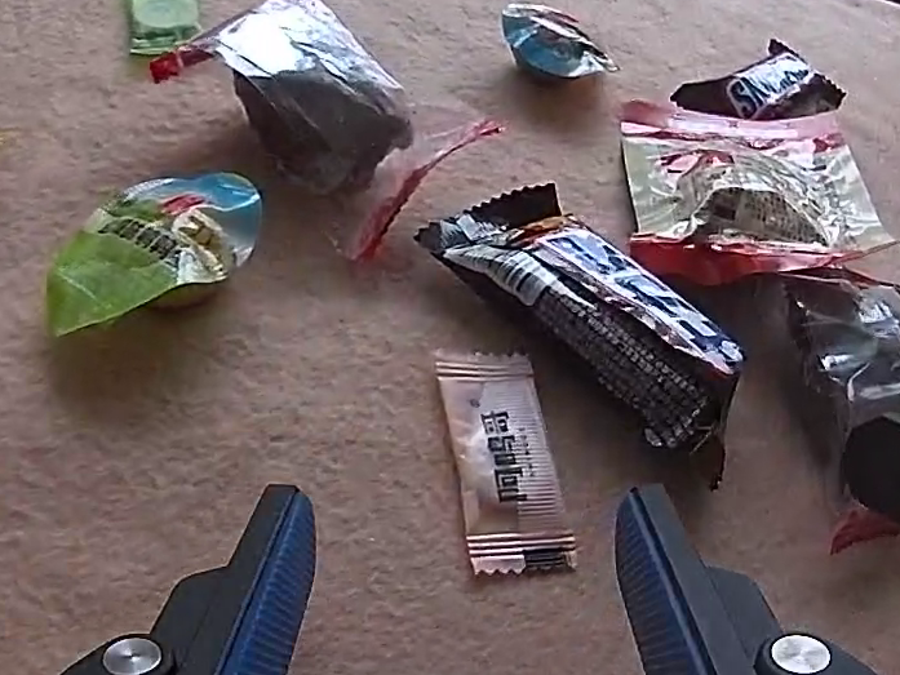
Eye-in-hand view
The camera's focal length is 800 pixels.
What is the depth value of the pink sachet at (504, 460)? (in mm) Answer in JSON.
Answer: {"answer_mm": 155}
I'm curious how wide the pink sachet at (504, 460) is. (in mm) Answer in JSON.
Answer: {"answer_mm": 20}
